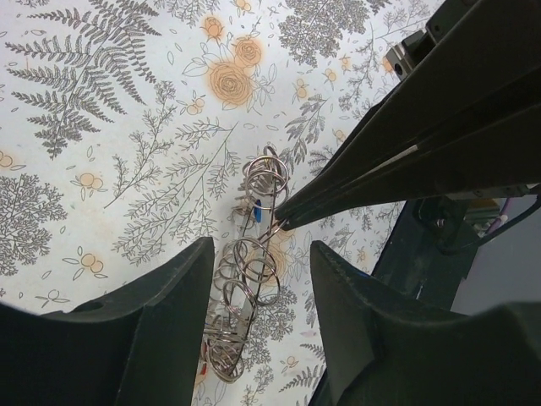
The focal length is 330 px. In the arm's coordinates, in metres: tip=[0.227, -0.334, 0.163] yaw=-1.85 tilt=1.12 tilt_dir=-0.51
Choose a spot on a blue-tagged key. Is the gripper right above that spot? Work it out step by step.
Blue-tagged key: at (258, 211)
Where the gripper would land: (189, 256)
Error right in the image ≈ 0.059 m
Error up in the image ≈ 0.042 m
Image right, in the arm's axes = (cos(yaw), sin(yaw)) = (cos(-1.85), sin(-1.85)) = (-0.276, -0.961)
Image up, in the arm's axes = (-sin(yaw), cos(yaw)) = (0.961, -0.276)
Move = error right × image right + error up × image up = 0.059 × (-0.276, -0.961) + 0.042 × (0.961, -0.276) = (0.024, -0.068) m
Target = tip + move = (0.227, -0.334) + (0.024, -0.068) = (0.251, -0.402) m
Distance to move = √(0.024² + (-0.068)²) = 0.072 m
Lined up (within 0.02 m)? 0.072 ≥ 0.02, so no
